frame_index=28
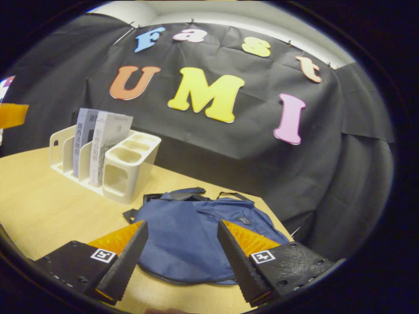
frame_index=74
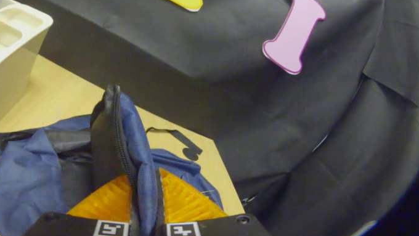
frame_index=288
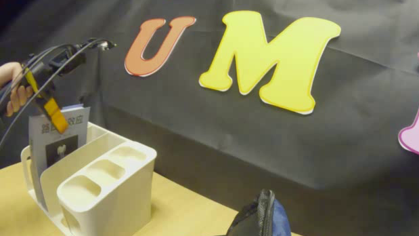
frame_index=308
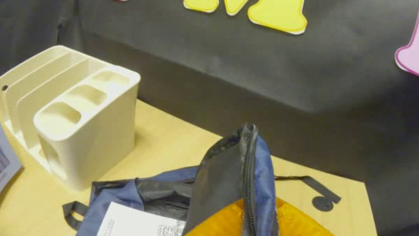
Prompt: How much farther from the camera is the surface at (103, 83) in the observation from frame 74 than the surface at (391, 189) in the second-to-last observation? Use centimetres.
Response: 19.0 centimeters

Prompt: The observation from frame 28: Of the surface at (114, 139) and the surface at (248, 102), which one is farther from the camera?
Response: the surface at (248, 102)

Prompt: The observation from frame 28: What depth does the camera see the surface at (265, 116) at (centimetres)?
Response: about 67.0 centimeters

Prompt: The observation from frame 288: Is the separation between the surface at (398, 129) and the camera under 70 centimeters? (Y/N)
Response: Y

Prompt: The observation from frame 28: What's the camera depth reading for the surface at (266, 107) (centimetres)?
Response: about 66.9 centimeters

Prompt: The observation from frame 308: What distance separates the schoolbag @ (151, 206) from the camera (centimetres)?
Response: about 35.8 centimeters

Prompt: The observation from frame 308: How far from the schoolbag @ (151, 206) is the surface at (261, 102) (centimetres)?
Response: about 35.7 centimeters

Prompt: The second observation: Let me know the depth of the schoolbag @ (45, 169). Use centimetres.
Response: about 20.0 centimeters

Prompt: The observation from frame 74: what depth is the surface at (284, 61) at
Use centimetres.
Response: about 56.4 centimeters

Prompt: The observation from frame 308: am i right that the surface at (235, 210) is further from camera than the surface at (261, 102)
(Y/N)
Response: N

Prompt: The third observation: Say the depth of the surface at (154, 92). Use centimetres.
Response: about 79.7 centimeters

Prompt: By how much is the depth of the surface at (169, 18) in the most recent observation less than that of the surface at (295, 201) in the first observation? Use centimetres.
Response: 10.1 centimeters

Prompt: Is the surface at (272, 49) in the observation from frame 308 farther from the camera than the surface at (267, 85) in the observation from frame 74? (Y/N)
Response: N

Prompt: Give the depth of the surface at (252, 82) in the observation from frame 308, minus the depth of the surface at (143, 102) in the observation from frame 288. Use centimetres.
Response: -29.6 centimeters

